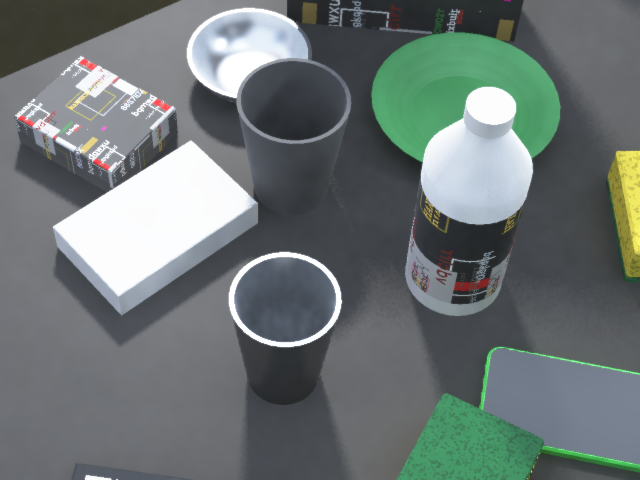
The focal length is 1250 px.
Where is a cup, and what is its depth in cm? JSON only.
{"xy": [284, 314], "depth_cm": 82.6}
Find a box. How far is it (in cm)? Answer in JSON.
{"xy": [156, 226], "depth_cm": 87.6}
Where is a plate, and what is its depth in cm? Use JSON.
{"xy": [444, 82], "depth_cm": 99.6}
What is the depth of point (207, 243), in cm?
87.9
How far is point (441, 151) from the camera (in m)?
0.78
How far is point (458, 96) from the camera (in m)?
0.99
